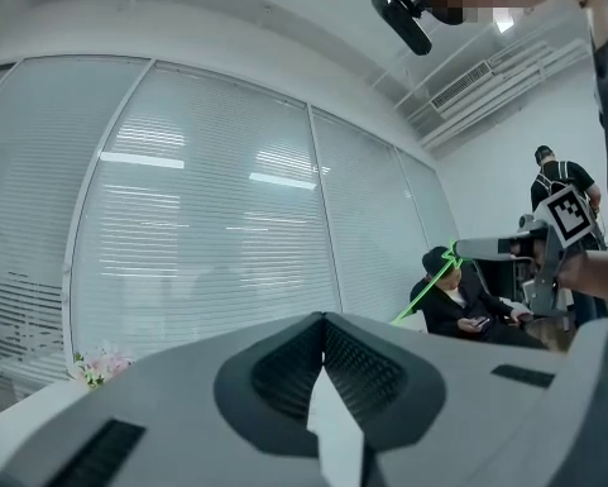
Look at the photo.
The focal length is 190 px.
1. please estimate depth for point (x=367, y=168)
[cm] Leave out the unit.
134.2
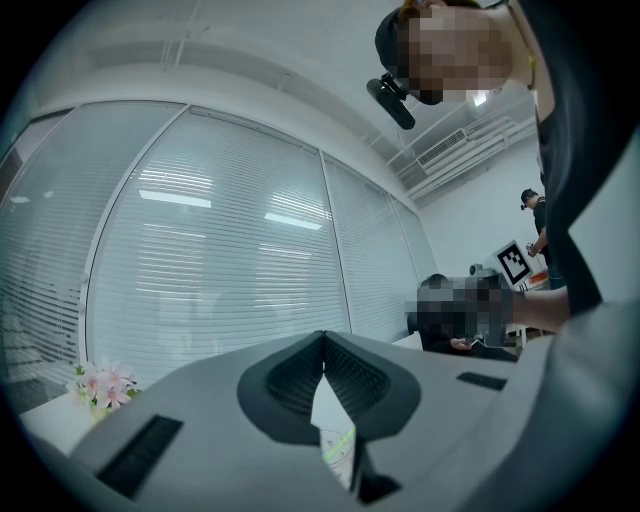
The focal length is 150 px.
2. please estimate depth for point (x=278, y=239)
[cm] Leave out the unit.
68.1
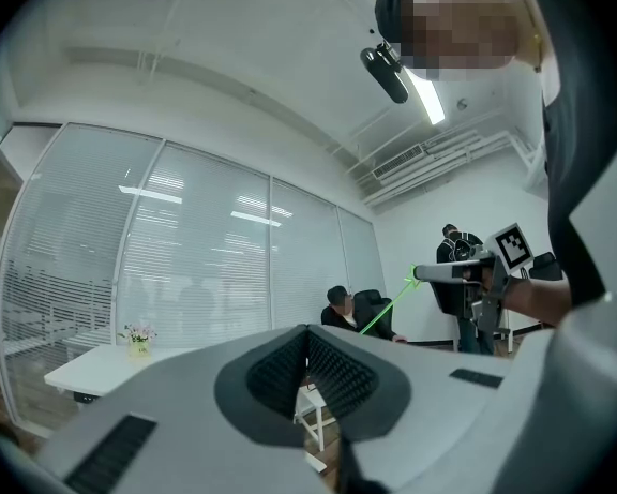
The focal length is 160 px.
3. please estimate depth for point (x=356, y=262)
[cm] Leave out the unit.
223.3
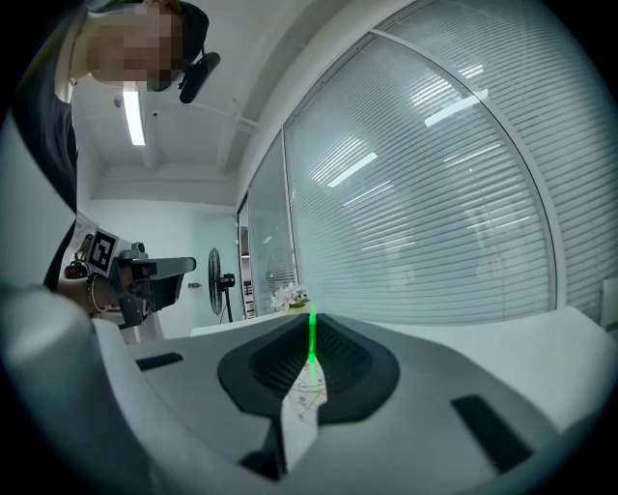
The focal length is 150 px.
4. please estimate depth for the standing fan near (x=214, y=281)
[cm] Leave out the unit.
137.8
